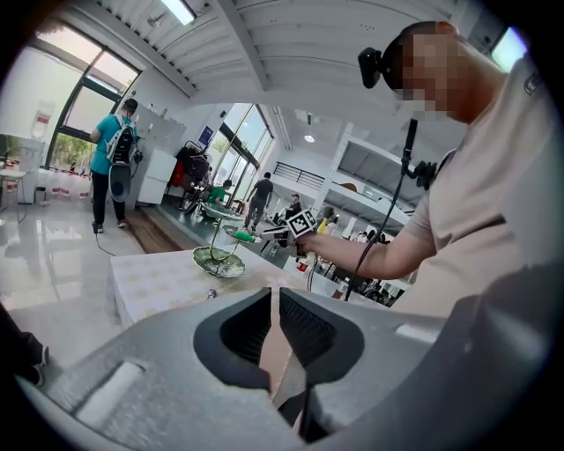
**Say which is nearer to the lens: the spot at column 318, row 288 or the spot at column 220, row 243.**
The spot at column 318, row 288, by the look of it.

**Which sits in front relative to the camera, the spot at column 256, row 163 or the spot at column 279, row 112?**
The spot at column 279, row 112 is the nearer one.

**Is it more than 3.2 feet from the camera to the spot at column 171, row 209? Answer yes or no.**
yes

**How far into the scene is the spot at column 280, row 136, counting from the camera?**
The spot at column 280, row 136 sits about 20.7 feet away.

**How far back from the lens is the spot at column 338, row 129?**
It's 14.6 feet away.

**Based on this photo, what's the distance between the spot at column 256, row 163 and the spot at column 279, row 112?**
Roughly 8.3 feet in a straight line.

